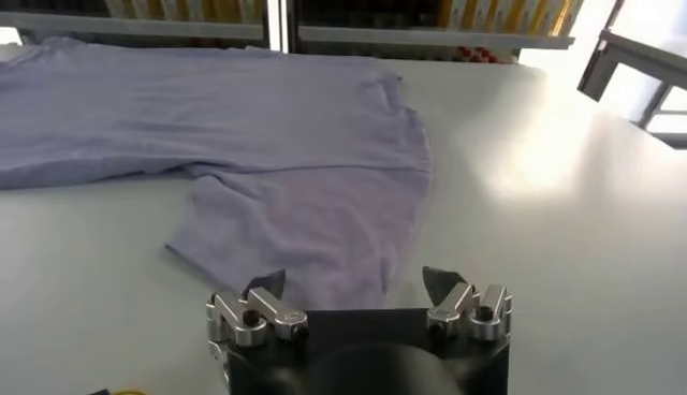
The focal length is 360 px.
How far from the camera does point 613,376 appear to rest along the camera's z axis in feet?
0.639

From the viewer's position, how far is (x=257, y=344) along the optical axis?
5.75 inches

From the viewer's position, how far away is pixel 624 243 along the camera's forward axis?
0.922 ft

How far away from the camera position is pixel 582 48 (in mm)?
1652

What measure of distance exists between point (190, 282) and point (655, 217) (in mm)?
382

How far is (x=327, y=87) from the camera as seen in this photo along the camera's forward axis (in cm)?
49.2

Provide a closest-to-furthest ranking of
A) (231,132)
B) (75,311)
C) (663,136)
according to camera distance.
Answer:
(75,311), (231,132), (663,136)

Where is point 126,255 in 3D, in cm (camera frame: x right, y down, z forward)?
(-14.9, 3.7, 23.8)

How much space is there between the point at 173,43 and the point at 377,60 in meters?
0.935

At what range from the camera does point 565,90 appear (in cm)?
55.2

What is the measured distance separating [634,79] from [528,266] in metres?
2.325

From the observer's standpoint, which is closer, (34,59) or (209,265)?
(209,265)

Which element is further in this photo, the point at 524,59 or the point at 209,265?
the point at 524,59

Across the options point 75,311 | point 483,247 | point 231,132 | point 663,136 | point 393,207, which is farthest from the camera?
point 663,136

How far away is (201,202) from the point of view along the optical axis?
0.926 ft

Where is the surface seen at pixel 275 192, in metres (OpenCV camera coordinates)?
(-0.060, -0.008, 0.297)

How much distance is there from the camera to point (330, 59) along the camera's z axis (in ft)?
1.928

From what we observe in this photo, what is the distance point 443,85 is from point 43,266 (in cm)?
50.5

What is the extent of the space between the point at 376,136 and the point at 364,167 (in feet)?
0.206

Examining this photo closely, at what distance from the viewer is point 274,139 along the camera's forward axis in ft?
1.220

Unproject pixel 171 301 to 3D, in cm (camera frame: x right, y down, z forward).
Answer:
(-10.6, 6.0, 21.3)
